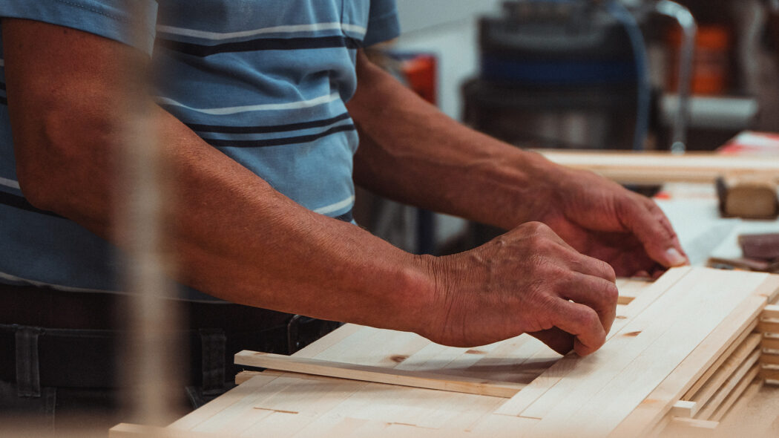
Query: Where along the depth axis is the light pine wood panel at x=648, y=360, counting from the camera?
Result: Approx. 1.32 m.
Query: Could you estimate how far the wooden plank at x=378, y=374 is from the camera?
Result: Approx. 1.30 m.
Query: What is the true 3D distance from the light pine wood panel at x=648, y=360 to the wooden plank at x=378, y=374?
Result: Approx. 0.27 m.
